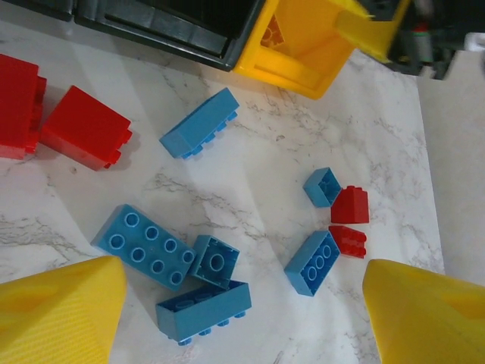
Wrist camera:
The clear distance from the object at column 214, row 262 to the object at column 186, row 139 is 60 millimeters.
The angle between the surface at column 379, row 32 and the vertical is 15°.
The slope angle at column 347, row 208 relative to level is 88°.
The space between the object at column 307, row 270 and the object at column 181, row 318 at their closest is 70 millimeters.
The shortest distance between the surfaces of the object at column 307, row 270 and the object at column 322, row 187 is 28 millimeters.
